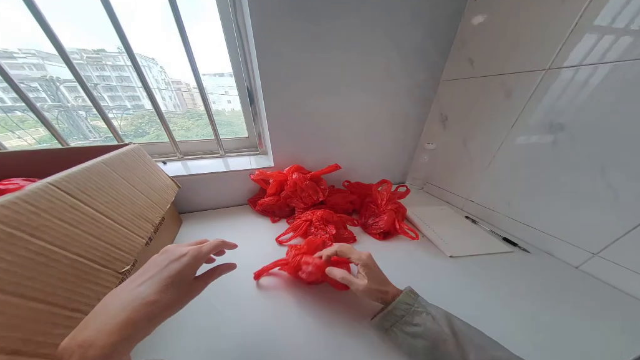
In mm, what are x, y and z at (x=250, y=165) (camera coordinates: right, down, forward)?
(-246, -67, 688)

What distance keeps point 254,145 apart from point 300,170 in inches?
13.08

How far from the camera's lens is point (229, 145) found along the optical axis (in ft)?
2.461

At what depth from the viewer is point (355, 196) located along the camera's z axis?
1.875ft

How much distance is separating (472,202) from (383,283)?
50.4cm

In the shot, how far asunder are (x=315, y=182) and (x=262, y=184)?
158mm

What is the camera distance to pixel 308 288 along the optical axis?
35.0 centimetres

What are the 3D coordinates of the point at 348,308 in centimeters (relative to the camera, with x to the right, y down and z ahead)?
(4.7, 28.0, 31.3)

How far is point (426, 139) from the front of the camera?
666 mm

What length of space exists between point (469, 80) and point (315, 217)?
60.4 cm

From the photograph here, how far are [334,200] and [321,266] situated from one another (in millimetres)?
268

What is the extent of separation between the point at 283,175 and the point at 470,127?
1.758 ft

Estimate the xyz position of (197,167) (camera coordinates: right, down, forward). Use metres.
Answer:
(-0.425, -0.058, 0.671)

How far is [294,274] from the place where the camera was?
31.1cm

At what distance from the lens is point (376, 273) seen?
0.278 metres

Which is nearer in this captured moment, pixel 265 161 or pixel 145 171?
pixel 145 171

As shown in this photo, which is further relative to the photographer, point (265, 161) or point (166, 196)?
point (265, 161)

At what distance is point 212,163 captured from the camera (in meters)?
0.678

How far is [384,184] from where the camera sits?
1.773 ft

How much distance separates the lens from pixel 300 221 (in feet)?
1.588
